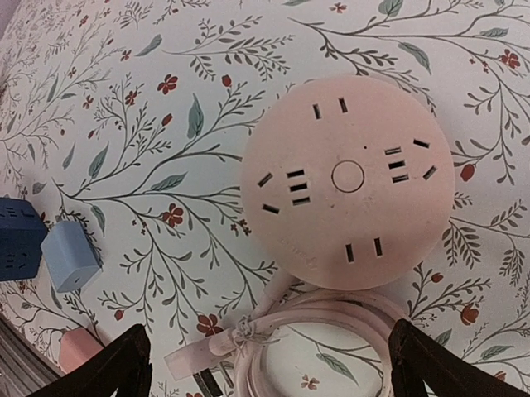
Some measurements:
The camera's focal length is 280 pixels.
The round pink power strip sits 7 cm from the gripper's fingertips.
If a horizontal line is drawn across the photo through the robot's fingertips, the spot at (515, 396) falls below it.
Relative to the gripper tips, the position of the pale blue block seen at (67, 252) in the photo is higher.
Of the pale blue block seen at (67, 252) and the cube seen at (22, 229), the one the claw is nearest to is the pale blue block.
